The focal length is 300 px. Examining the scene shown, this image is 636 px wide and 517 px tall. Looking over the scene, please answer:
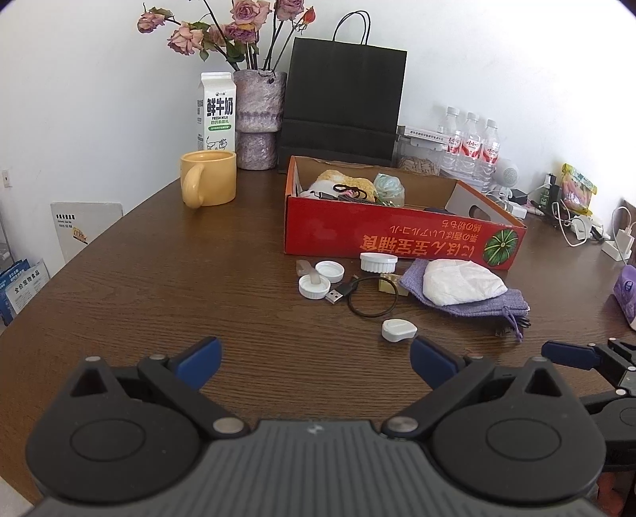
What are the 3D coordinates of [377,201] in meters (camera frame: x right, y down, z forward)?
(0.092, -0.096, 0.435)

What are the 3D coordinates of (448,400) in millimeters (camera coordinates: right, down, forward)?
(35, 36, 67)

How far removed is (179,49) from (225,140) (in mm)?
234

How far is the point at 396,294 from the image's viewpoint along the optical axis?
0.278 m

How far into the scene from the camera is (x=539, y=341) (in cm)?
24.6

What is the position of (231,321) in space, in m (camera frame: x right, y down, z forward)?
(-0.071, 0.047, 0.240)

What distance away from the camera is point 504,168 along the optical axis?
665mm

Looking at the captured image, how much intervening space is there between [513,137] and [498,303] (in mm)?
702

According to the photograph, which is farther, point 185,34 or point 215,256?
point 185,34

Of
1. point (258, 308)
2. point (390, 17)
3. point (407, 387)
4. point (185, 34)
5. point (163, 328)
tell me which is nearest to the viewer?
point (407, 387)

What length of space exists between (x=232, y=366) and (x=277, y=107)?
58.1 centimetres

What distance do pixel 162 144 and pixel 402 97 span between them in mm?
678

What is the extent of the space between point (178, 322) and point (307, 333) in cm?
11.1

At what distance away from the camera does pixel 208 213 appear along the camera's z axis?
1.398 ft

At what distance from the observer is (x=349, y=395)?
0.627 feet

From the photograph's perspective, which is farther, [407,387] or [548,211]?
[548,211]

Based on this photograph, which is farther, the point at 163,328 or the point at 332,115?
the point at 332,115

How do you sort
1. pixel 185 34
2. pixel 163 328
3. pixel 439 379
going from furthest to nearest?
pixel 185 34, pixel 163 328, pixel 439 379

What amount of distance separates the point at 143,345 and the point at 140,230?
227 mm

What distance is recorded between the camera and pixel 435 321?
26.5cm

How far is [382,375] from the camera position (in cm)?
20.8

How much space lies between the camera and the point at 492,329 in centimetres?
25.8

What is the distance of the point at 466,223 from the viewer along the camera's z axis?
0.326 meters
